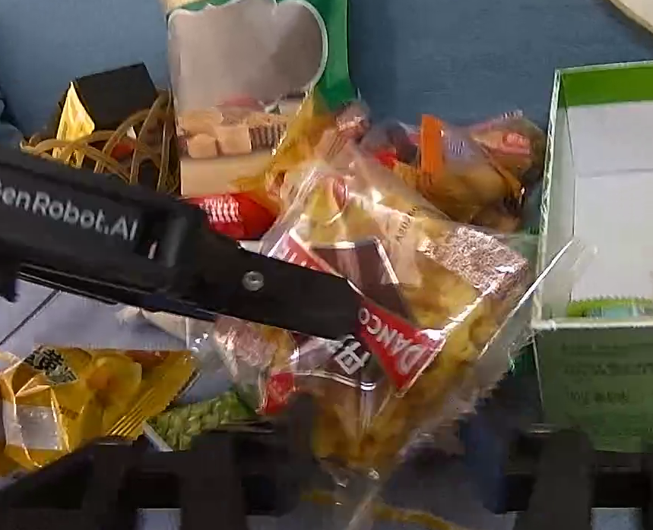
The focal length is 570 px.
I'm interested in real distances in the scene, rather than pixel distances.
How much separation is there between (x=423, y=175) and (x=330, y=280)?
119mm

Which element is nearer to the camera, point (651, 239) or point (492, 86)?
point (651, 239)

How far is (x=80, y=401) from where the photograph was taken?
0.196 meters

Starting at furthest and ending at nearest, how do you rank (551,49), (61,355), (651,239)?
(551,49) > (651,239) > (61,355)

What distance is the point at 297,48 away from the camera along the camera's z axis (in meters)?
0.352

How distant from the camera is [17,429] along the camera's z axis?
0.200m

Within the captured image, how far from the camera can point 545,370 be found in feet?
0.481

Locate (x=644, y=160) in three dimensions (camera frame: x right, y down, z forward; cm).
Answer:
(18.3, -6.2, 28.8)

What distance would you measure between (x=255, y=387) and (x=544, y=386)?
84 millimetres

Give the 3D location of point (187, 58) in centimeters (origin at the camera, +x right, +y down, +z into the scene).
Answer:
(-10.2, -14.6, 37.7)

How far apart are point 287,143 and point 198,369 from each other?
112mm

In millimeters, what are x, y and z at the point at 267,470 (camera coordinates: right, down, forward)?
(-11, 36, 95)

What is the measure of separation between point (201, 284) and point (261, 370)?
0.044m

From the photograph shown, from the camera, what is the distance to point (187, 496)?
0.076 meters

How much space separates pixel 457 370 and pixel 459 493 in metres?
0.064

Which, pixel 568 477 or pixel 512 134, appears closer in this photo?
pixel 568 477

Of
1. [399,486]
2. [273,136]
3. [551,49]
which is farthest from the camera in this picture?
[273,136]

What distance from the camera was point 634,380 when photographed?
0.136 meters

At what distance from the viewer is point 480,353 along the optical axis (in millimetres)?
139

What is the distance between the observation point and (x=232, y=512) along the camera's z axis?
0.071 meters

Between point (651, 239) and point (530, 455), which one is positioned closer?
point (530, 455)

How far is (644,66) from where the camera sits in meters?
0.262

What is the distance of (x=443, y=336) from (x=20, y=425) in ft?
0.568
